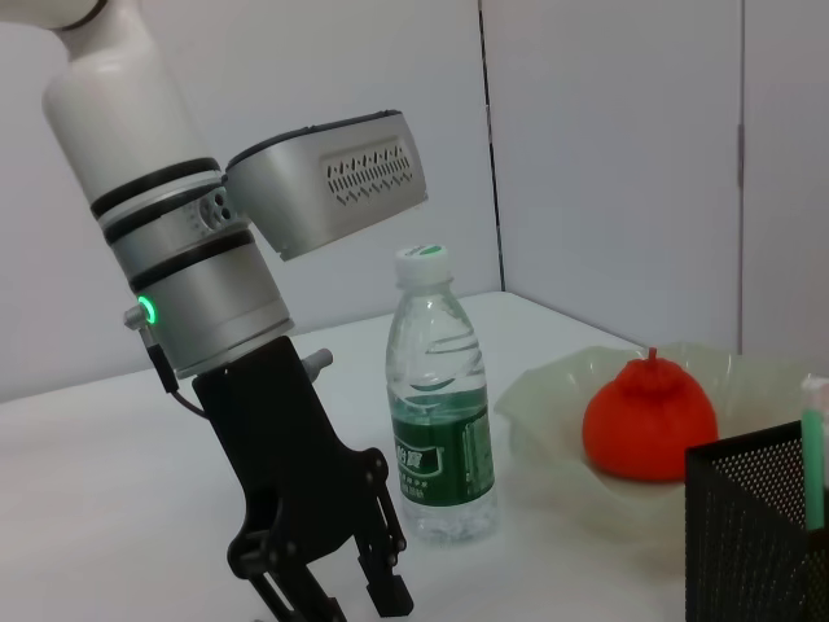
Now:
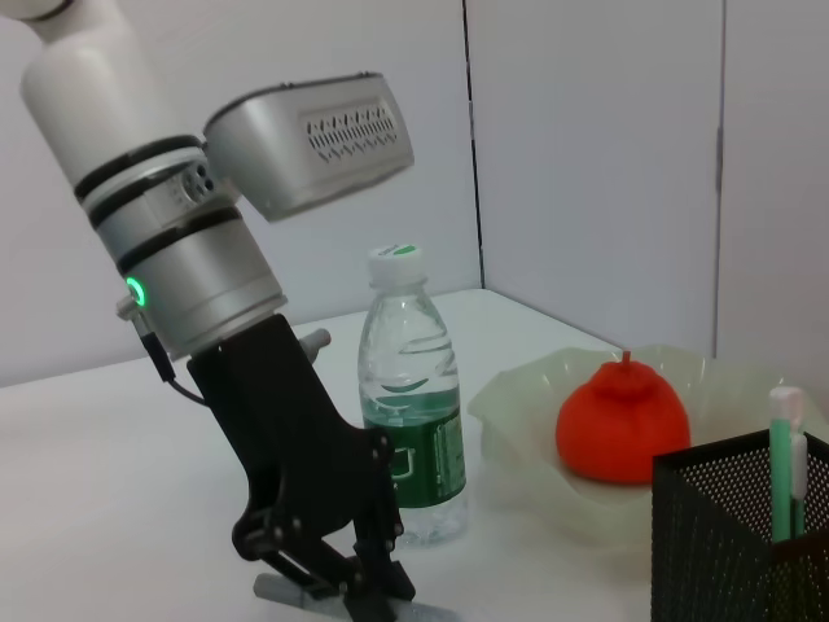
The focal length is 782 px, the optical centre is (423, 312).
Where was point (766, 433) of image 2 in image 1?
[797, 424]
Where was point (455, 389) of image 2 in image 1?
[482, 388]
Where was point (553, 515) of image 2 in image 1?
[583, 512]
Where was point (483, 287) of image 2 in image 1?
[504, 289]
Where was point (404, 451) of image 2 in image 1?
[433, 450]
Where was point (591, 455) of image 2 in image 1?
[619, 452]
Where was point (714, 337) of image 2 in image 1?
[739, 333]
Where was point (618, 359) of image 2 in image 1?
[644, 357]
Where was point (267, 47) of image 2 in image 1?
[286, 56]
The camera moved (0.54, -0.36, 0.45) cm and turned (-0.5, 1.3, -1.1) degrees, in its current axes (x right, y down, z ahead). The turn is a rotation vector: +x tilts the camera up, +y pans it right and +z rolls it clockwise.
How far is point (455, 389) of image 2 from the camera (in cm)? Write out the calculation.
Match in image 1: (482, 388)
Lens distortion: small
Corrected for the turn = (482, 388) rotated by (0.5, -1.3, 1.1) degrees = (463, 382)
Shift in x = 463 - 455 = 8 px, too small to triangulate
Estimated depth: about 45.7 cm
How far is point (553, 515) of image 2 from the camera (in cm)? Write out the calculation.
Match in image 1: (583, 512)
Lens distortion: small
Corrected for the turn = (583, 512) rotated by (0.5, -1.3, 1.1) degrees = (560, 507)
Shift in y = 507 - 515 = -8 px, too small to triangulate
Estimated depth: about 47.6 cm
